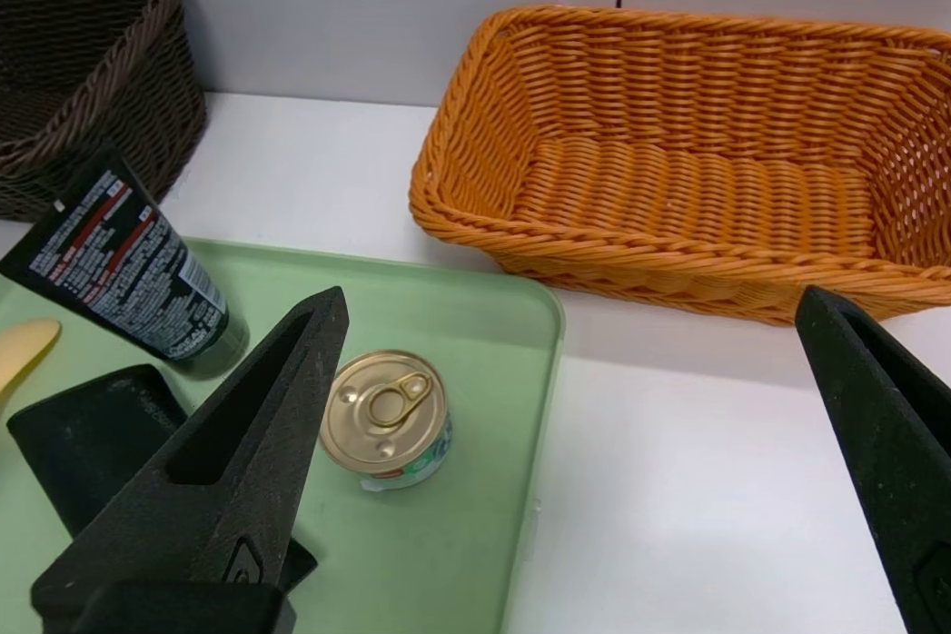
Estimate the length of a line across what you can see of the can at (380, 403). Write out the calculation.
Physical size ≈ 7.0 cm
Endpoints: (370, 353), (397, 489)
Apparent size = √((397 - 370)² + (489 - 353)²) = 139 px
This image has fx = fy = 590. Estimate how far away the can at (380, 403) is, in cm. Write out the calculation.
Depth = focal length · physical size / apparent size = 590 · 7.0 / 139 = 29.7 cm
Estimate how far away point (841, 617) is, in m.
0.26
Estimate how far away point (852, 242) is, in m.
0.35
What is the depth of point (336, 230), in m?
0.41
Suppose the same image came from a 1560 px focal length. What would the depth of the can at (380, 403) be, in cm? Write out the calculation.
Depth = focal length · physical size / apparent size = 1560 · 7.0 / 139 = 78.6 cm
